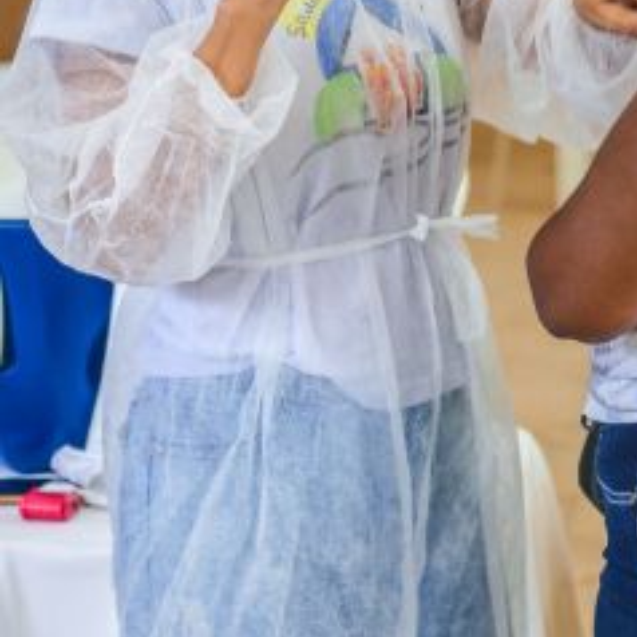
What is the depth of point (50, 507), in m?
2.012
